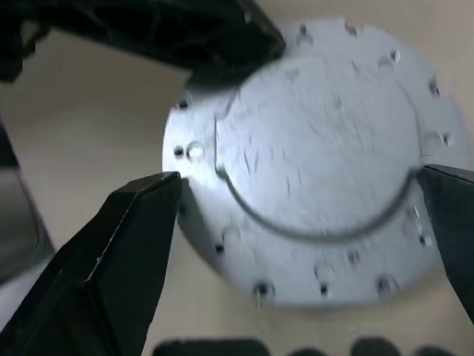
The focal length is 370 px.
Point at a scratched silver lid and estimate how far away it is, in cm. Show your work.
Location: (297, 159)
Edge pixels: (200, 254), (440, 92)
Size in pixels = sqrt((440 - 200)^2 + (254 - 92)^2) = 290 px
Actual size: about 8.2 cm
Depth = focal length * actual size / size in pixels = 370 * 8.2 / 290 = 10.5 cm
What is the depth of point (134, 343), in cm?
6.6
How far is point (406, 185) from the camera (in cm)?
9.7
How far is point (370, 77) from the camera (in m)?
0.105
